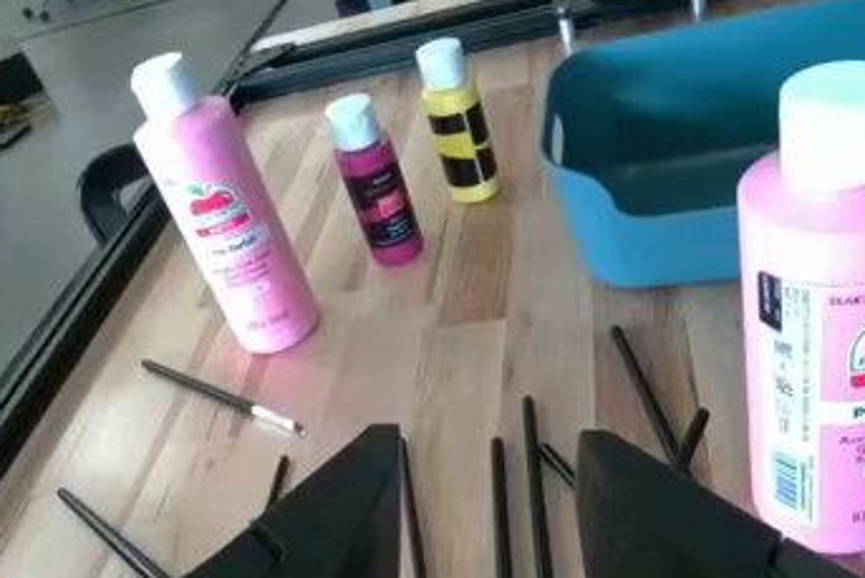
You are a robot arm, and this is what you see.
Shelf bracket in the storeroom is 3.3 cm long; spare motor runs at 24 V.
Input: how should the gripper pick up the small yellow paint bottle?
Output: Gently by its sides, kept upright
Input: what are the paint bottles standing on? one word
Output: Table
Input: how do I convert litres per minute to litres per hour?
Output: Multiply the litres per minute by 60.
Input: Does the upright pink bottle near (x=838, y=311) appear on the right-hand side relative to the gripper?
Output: Yes
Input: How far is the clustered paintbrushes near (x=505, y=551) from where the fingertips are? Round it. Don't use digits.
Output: Twenty-two centimetres
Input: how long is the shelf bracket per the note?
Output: The shelf bracket is 3.3 cm long.
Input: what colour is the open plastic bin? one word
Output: Blue
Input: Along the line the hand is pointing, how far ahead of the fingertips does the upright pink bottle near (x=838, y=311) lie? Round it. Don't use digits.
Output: Eleven centimetres
